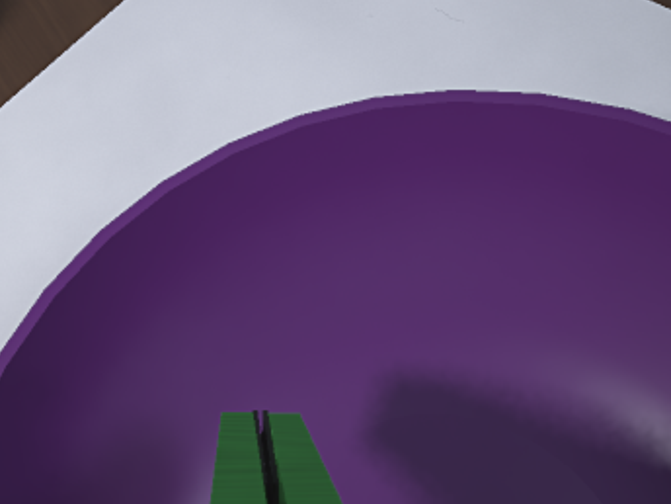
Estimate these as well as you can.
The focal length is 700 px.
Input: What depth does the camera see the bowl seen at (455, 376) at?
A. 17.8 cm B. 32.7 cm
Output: A. 17.8 cm
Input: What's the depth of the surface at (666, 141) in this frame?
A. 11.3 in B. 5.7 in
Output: B. 5.7 in
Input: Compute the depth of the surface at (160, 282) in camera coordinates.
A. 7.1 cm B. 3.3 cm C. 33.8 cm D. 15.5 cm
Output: D. 15.5 cm
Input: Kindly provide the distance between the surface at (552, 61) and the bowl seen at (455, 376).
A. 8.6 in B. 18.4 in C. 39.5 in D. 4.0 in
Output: D. 4.0 in
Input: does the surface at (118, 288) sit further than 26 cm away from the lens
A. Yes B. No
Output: B. No
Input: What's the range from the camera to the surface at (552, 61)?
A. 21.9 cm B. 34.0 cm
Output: A. 21.9 cm
